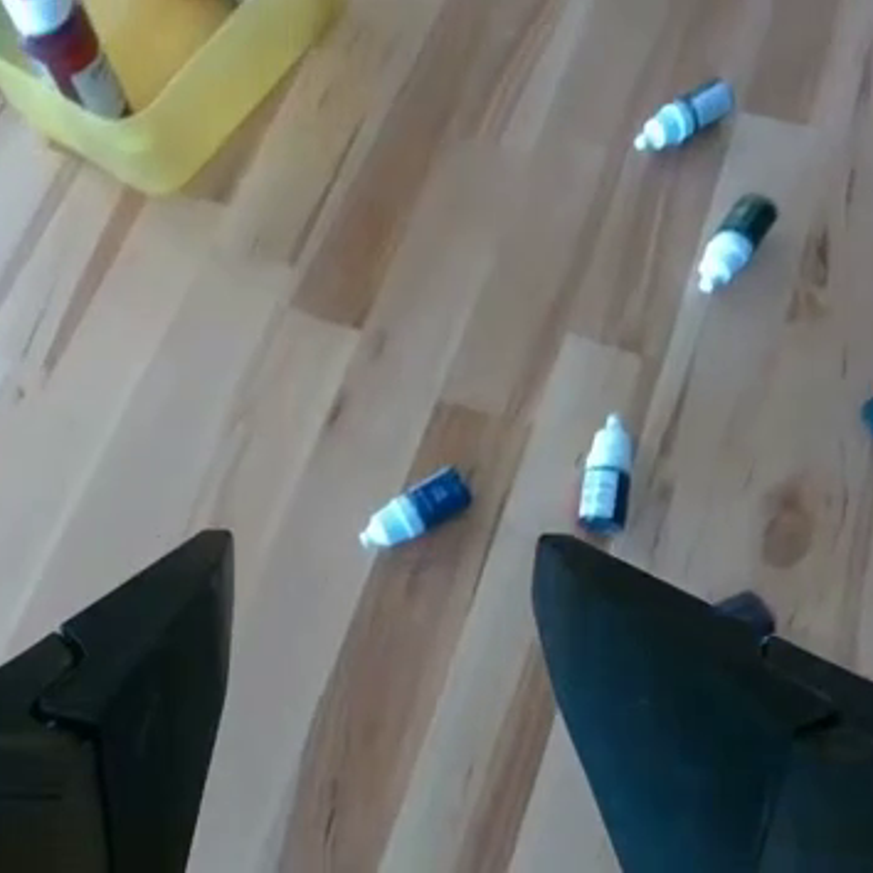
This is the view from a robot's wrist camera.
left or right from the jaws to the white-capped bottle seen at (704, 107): right
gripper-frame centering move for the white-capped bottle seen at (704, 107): right by 17.1 cm; up by 7.4 cm
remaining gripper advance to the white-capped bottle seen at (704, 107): 31.6 cm
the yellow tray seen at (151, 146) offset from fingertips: left by 9.3 cm; up by 5.6 cm; forward by 30.5 cm
